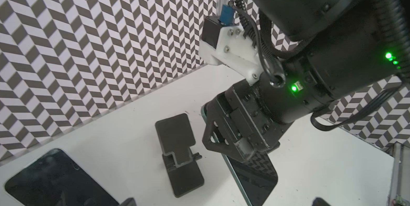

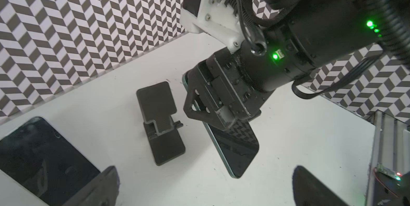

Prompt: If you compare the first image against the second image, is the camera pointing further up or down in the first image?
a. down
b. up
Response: b

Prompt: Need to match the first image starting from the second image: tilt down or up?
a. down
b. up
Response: b

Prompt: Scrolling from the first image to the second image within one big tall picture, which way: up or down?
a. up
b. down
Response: b

